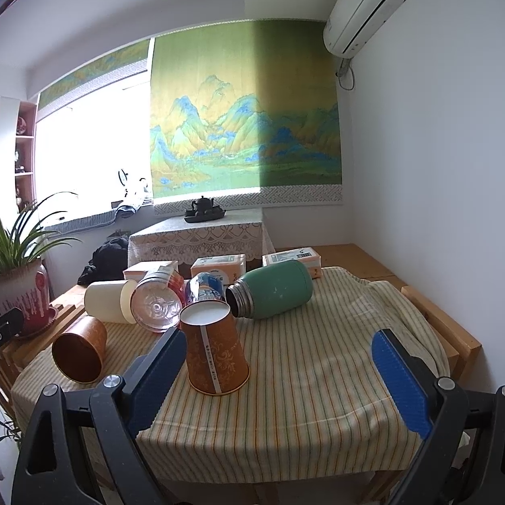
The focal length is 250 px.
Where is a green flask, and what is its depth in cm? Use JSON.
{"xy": [271, 290], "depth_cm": 34.9}
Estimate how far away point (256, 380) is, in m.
0.250
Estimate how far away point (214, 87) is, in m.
1.477
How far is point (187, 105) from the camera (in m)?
1.509
